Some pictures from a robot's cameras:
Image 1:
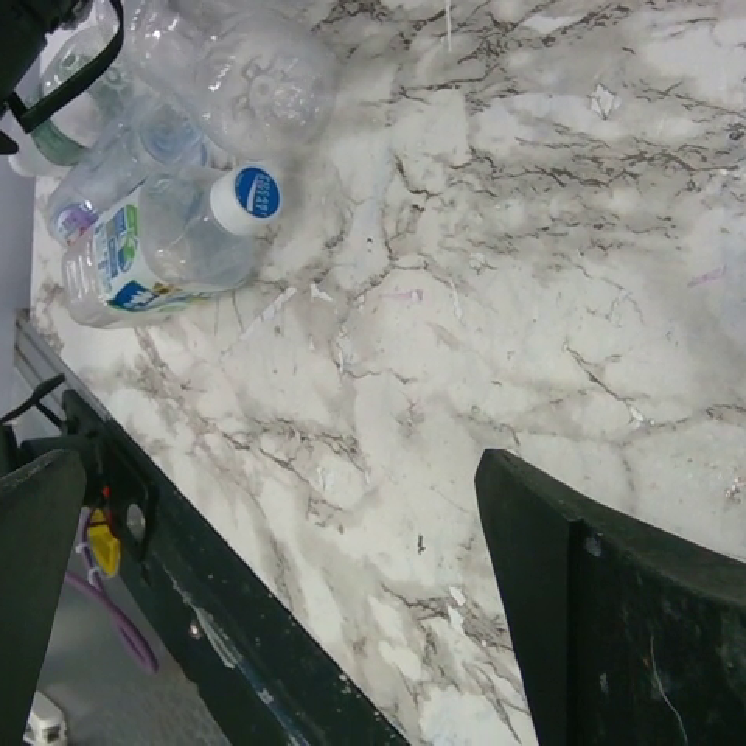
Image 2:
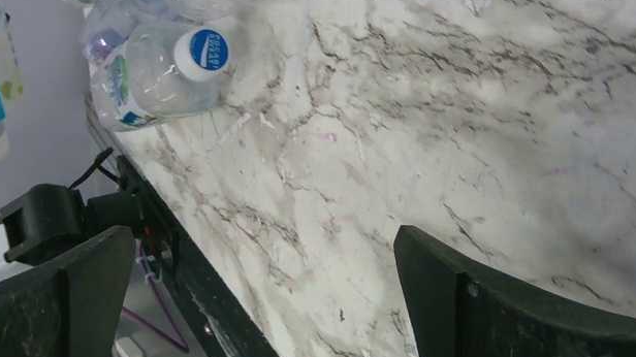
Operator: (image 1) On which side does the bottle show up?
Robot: left
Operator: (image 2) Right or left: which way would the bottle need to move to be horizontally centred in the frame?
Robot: right
